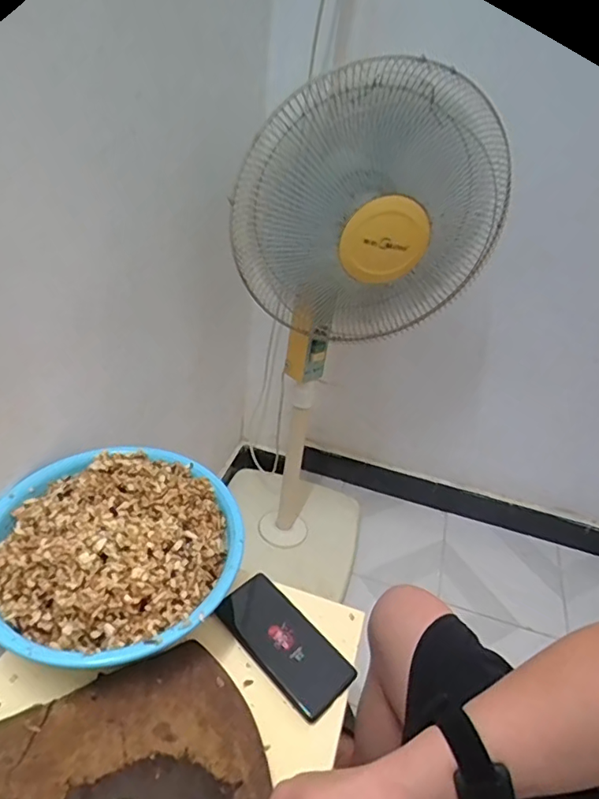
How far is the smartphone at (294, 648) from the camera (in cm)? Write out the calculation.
Edge pixels: (233, 590), (335, 700)
Physical size across the view ≈ 16.5 cm
Size in the image = √((335 - 233)² + (700 - 590)²) = 150 px
Focal length ≈ 530 px
Distance from the camera = focal length · physical size / size in the image = 530 · 16.5 / 150 = 58.3 cm
